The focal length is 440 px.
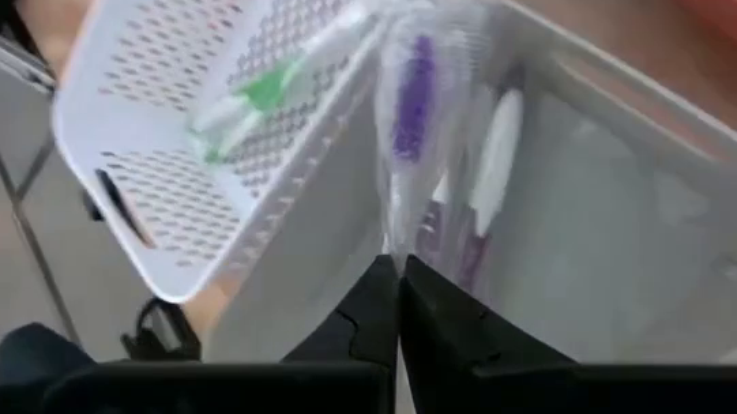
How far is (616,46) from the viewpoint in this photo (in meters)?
0.20

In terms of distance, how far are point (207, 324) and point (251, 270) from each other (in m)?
0.15

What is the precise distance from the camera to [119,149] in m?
0.26

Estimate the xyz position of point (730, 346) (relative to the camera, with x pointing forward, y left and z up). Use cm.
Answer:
(17.6, -14.0, -5.4)

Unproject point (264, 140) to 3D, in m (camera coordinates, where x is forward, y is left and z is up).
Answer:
(0.267, 0.064, 0.041)

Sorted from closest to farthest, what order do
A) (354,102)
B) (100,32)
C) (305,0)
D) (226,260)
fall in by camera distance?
1. (354,102)
2. (226,260)
3. (100,32)
4. (305,0)

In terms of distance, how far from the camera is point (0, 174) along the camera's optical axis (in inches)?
78.47

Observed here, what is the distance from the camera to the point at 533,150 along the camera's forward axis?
210 millimetres

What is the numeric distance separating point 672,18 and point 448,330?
0.623ft

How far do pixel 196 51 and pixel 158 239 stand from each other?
0.12 m

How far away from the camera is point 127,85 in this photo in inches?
10.24

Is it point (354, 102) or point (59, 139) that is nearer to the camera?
point (354, 102)

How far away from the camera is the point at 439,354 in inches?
2.77

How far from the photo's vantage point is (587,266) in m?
0.20

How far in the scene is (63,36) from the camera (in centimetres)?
38.2

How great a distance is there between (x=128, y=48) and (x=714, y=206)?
0.30 meters

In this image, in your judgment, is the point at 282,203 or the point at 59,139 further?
the point at 59,139
